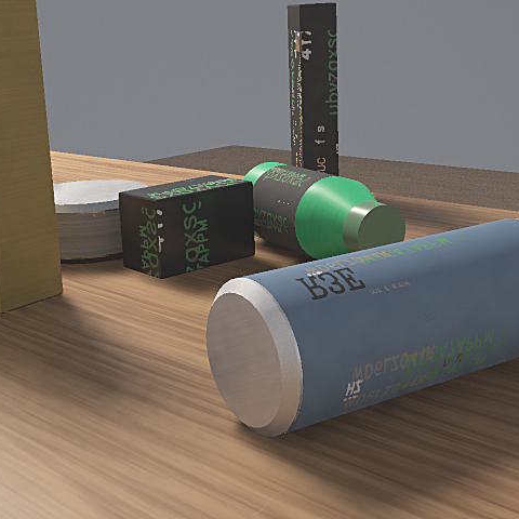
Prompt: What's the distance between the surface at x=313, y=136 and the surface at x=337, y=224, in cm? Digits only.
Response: 17.1

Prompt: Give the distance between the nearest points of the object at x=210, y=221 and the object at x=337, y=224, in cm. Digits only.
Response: 0.5

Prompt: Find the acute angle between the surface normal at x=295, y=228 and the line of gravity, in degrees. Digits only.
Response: 85

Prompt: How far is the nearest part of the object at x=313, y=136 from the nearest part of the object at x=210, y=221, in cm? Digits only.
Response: 11.0

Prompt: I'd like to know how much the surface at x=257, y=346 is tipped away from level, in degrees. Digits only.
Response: 90

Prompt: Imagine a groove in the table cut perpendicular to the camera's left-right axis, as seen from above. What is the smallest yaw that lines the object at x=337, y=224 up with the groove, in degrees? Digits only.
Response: 30

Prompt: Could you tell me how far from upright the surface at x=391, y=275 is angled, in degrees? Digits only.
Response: 57

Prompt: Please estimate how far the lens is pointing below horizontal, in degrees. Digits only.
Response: 15

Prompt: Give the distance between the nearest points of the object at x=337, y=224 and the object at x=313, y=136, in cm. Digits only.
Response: 6.9

